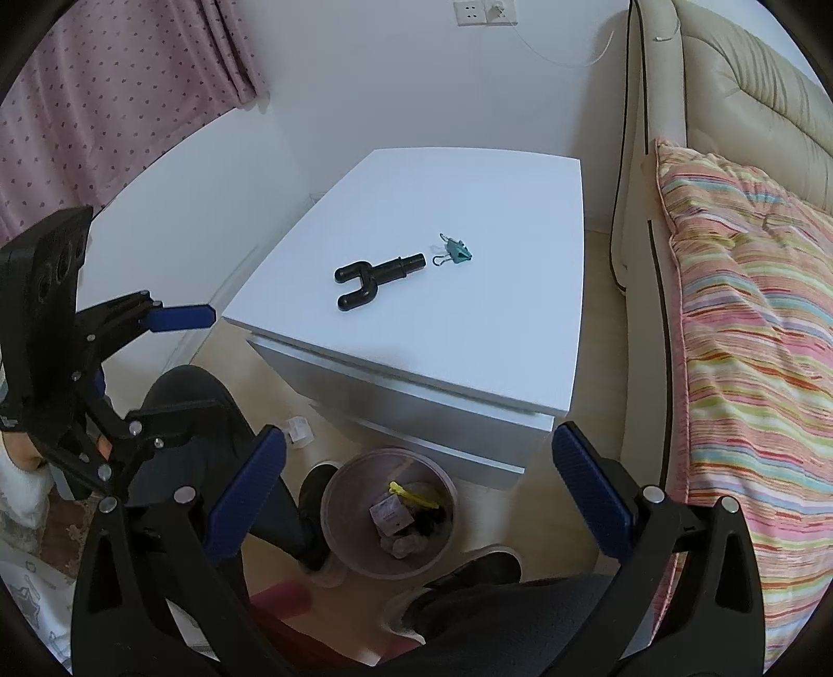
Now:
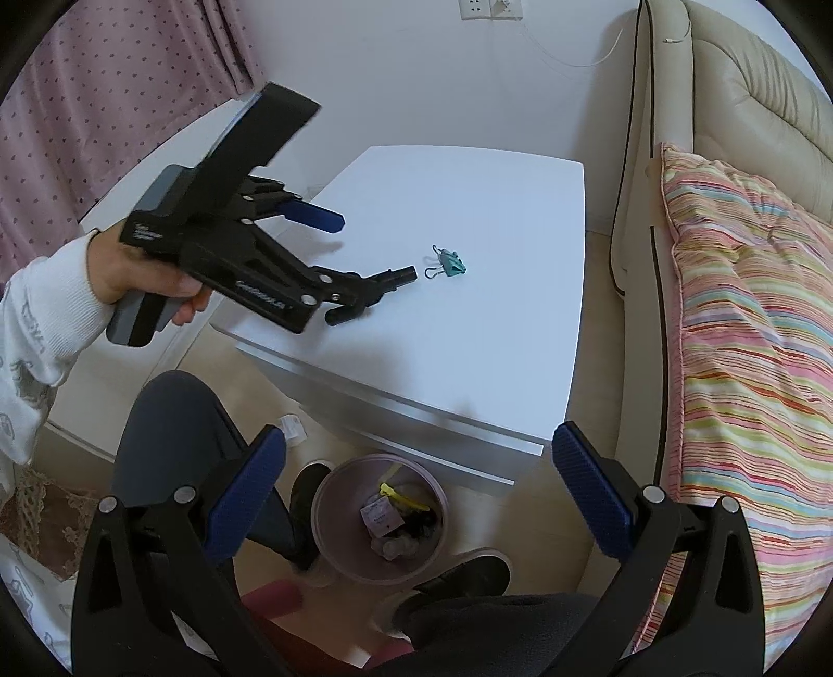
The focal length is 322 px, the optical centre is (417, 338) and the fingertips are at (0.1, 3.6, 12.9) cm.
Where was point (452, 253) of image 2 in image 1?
[458, 241]
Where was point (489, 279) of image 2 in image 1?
[492, 266]
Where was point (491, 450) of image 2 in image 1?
[500, 429]
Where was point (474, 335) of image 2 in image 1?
[480, 316]
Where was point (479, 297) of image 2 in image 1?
[483, 283]
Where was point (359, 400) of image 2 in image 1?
[367, 385]
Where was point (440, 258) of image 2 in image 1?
[447, 246]
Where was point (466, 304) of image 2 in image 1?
[471, 290]
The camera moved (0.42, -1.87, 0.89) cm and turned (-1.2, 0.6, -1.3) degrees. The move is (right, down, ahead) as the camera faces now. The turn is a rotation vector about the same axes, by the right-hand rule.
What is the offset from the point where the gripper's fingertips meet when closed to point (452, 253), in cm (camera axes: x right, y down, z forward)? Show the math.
Same point in image 1: (458, 241)
Lens distortion: small
Without the rotation = (458, 241) rotated by (1.2, -0.6, 1.3) degrees = (457, 235)
Parallax in y = 235 - 253 = -18 px
Pixels from centre = 235 - 338 = -103 px
Depth = (focal length × move down - pixels from centre × move ahead) / parallax = (322 × (-1.87) - (-103) × 0.89) / (-18) = (-602.14 - (-91.67)) / (-18) = -510.47 / (-18) = 28.4 cm
Right of the camera ≈ 3.2 cm
Down from the camera ≈ -7.7 cm
From the fingertips = (right, down, depth) - fingertips = (3.2, -7.7, 28.4) - (0.1, 3.6, 12.9) = (3.1, -11.3, 15.5) cm
Between the fingers? no
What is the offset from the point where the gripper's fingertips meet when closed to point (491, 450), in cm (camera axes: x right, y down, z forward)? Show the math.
Same point in image 1: (500, 429)
Lens distortion: small
Without the rotation = (500, 429) rotated by (1.2, -0.6, 1.3) degrees = (494, 423)
Parallax in y = 423 - 450 = -27 px
Pixels from centre = 423 - 338 = 85 px
Depth = (focal length × move down - pixels from centre × move ahead) / parallax = (322 × (-1.87) - 85 × 0.89) / (-27) = (-602.14 - 75.65) / (-27) = -677.79 / (-27) = 25.1 cm
Right of the camera ≈ 6.2 cm
Down from the camera ≈ 9.3 cm
From the fingertips = (right, down, depth) - fingertips = (6.2, 9.3, 25.1) - (0.1, 3.6, 12.9) = (6.1, 5.7, 12.2) cm
Between the fingers? no
